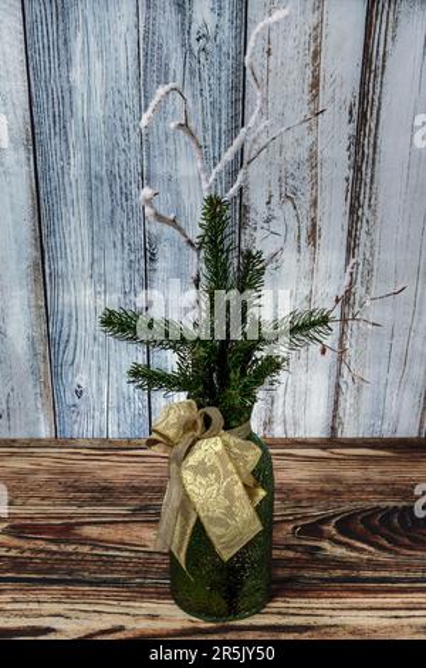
the green glass bottle width - 8.0 cm
